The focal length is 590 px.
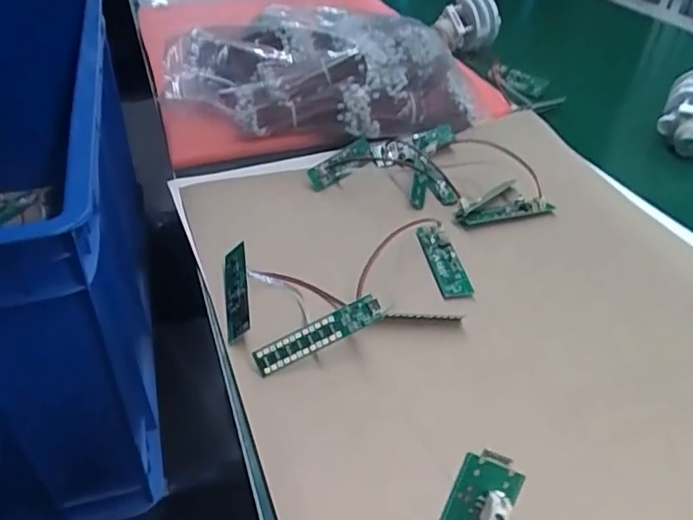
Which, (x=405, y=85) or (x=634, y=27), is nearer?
(x=405, y=85)

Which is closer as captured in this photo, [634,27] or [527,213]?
[527,213]

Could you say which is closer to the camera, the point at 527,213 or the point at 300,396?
the point at 300,396

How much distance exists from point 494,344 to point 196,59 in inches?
16.04

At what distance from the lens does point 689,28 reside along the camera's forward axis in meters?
1.092

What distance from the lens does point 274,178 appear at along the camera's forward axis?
54.4cm

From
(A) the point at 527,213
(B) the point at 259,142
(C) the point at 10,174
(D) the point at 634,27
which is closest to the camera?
(A) the point at 527,213

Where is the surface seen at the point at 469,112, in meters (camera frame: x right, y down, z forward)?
(0.127, -0.154, 0.622)

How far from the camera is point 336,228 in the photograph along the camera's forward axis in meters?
0.583

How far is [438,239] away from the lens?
1.540 feet

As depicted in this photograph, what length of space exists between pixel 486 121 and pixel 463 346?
0.330 m

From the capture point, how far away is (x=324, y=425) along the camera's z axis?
36.2cm

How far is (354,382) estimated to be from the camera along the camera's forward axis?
13.97 inches

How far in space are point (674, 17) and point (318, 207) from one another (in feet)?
2.973

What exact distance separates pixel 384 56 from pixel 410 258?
259 millimetres

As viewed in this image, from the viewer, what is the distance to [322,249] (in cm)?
60.5

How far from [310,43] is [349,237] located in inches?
8.44

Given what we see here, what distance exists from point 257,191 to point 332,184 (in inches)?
2.76

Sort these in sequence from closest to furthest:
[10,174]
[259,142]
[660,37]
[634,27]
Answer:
[259,142], [10,174], [660,37], [634,27]

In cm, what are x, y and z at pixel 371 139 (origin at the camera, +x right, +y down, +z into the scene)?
(2.6, -12.5, 60.9)

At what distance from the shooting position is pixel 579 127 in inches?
50.27

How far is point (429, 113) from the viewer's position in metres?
0.603

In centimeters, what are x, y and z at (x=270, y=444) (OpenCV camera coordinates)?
(-4.7, 11.5, 36.3)
